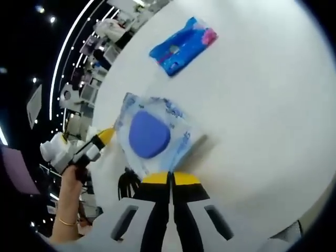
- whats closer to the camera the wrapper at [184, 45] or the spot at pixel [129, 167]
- the wrapper at [184, 45]
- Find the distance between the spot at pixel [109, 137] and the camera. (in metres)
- roughly 0.235 metres
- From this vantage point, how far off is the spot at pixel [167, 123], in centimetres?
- roughly 15.9 centimetres
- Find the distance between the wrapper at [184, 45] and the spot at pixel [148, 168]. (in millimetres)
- roughly 235 millimetres
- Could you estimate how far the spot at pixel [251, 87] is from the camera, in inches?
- roughly 4.0 inches
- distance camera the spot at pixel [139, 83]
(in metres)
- roughly 0.284 metres
